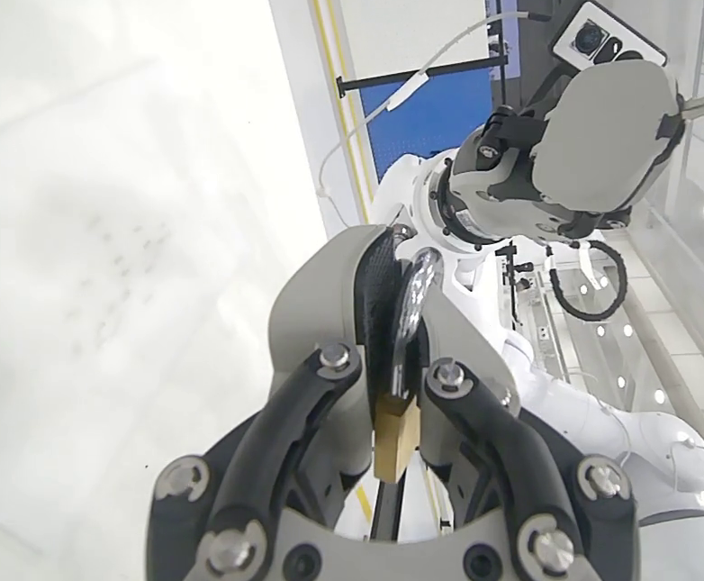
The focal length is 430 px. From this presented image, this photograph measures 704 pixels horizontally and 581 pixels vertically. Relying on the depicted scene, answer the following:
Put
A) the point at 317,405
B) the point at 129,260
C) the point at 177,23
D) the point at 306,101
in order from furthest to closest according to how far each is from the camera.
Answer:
the point at 306,101 > the point at 177,23 > the point at 129,260 > the point at 317,405

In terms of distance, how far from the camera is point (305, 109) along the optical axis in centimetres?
263.1

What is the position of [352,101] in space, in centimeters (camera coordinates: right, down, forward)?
(0.0, -143.9, 322.4)

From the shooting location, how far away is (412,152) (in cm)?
330.9

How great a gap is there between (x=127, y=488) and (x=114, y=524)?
23 mm

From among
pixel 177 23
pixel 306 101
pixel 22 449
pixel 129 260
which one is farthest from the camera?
pixel 306 101

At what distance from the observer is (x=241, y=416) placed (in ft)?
1.571

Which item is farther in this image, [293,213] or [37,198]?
[293,213]

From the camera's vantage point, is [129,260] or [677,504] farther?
[677,504]

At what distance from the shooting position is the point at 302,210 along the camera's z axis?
0.653 metres

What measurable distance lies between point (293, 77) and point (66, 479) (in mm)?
2553

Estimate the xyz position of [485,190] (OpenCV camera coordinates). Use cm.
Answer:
(7.0, -5.2, 21.8)

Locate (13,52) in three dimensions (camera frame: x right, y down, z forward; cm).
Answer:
(-18.7, -13.0, 23.9)

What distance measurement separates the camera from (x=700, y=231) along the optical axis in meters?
5.949

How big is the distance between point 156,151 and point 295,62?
8.033ft

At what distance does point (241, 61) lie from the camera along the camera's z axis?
48.6 cm

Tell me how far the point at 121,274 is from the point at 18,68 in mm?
135

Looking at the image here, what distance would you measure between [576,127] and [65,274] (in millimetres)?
288

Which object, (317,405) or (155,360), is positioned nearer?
(317,405)

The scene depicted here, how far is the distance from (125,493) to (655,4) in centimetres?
843.3

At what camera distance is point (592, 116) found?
14.7cm

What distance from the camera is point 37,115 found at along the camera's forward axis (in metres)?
0.255

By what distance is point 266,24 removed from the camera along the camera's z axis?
550mm
